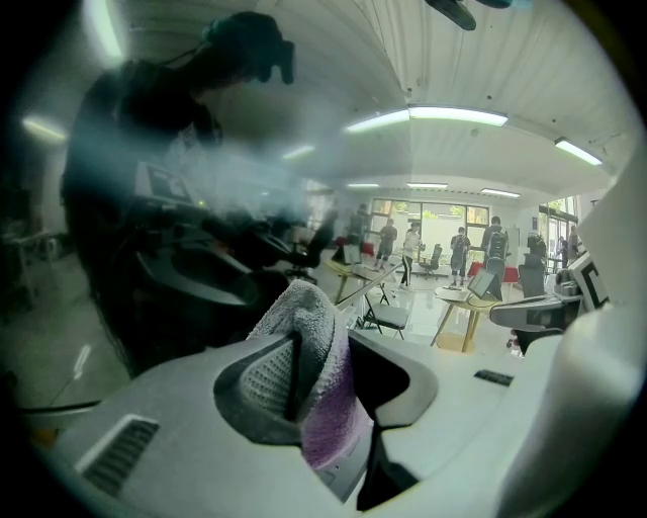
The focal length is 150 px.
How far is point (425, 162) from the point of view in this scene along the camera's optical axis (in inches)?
109.16

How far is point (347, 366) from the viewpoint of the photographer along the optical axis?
0.08m

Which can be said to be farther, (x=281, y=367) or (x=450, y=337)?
(x=450, y=337)

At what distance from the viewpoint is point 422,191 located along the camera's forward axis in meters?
4.81

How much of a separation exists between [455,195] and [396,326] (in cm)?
593.2

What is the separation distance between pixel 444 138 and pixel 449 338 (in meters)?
3.10

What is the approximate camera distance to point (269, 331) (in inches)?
3.90

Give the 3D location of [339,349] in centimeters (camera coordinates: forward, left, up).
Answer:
(8.8, -1.1, -5.9)

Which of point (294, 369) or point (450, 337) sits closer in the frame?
point (294, 369)

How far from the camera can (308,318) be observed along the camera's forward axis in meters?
0.10

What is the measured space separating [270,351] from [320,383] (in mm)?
35

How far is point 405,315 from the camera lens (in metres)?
1.34

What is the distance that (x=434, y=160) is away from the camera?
8.528ft

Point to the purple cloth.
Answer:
(315,384)

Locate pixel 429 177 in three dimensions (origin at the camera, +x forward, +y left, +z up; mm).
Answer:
(3113, -2683, 1978)

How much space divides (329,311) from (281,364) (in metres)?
0.05

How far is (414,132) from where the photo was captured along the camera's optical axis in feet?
6.25
